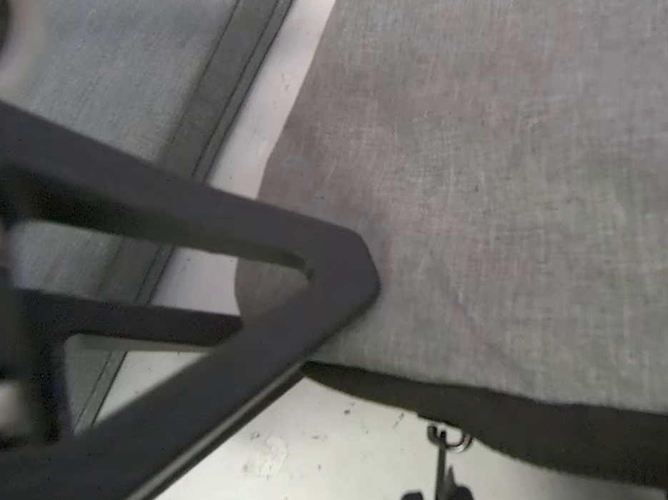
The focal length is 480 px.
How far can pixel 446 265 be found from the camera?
0.111m

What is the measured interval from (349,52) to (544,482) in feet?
0.442

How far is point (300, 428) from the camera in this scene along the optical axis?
0.583ft

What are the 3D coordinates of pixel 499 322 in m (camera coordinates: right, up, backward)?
(0.036, -0.015, -0.100)

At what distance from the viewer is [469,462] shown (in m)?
0.138

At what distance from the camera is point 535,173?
0.345 feet

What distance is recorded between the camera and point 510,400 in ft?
0.314

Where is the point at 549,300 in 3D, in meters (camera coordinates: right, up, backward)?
(0.045, -0.010, -0.094)

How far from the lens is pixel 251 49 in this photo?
0.274 meters

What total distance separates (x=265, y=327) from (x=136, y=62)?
0.224m

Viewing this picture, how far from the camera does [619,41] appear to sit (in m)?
0.105

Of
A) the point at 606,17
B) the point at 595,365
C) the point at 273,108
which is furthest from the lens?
the point at 273,108

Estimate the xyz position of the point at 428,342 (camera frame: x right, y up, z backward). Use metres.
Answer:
(0.022, -0.020, -0.109)

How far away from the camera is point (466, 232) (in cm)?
11.1

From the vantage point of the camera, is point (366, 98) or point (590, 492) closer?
point (590, 492)

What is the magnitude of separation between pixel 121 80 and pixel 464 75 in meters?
0.211

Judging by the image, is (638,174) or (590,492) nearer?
(638,174)

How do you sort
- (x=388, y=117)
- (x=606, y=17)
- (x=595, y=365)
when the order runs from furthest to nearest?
(x=388, y=117) → (x=606, y=17) → (x=595, y=365)

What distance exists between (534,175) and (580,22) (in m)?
0.043

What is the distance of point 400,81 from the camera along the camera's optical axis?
0.141 meters

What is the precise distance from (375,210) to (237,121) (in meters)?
0.163

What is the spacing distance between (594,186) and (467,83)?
0.048m

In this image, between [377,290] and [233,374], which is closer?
[233,374]
